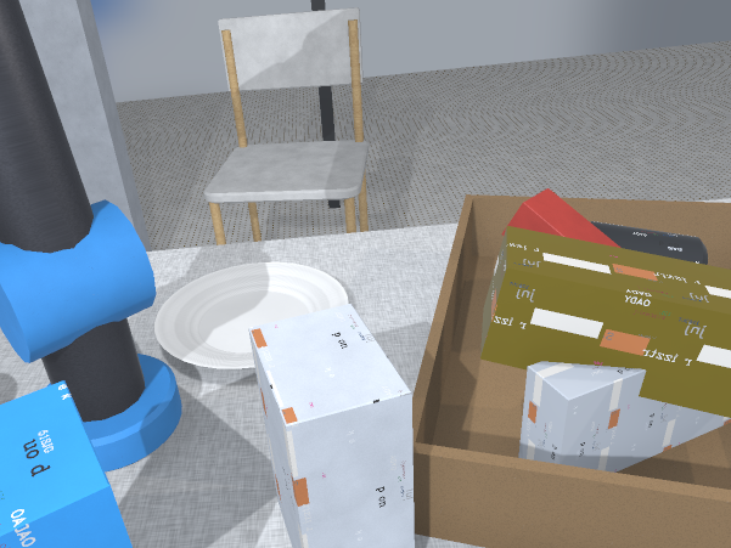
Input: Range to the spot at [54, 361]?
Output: 460mm
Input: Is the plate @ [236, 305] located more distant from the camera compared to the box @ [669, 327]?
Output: yes
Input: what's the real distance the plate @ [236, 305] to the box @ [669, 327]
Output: 425mm
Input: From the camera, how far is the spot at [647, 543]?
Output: 386mm
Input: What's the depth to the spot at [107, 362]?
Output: 471mm
